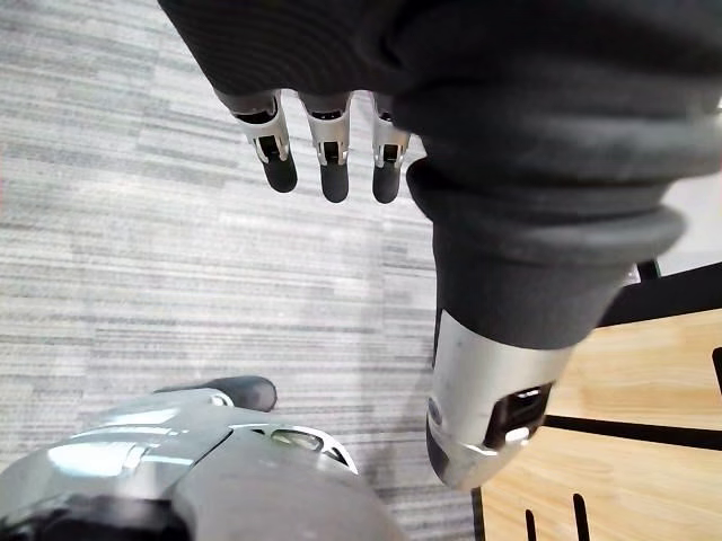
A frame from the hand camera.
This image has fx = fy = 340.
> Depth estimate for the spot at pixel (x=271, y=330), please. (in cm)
66.3 cm
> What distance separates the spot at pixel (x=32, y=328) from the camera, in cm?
55.3 cm
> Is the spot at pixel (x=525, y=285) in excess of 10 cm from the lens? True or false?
false
